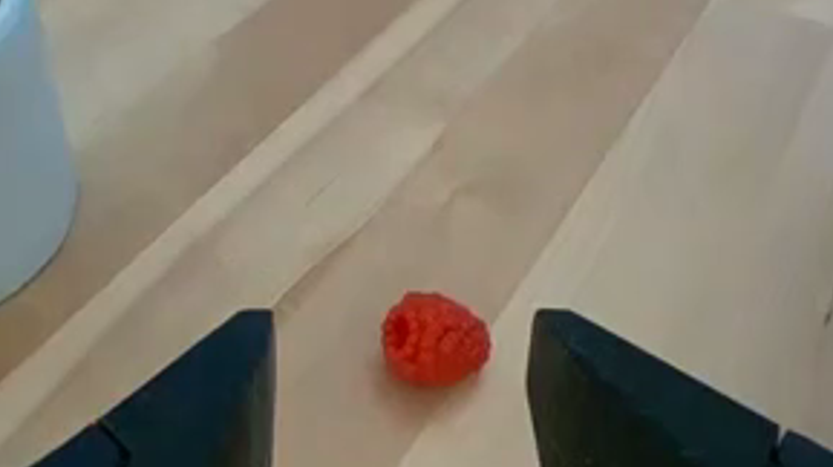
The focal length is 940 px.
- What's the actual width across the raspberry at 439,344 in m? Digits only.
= 0.026
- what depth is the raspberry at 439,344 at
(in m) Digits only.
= 0.225
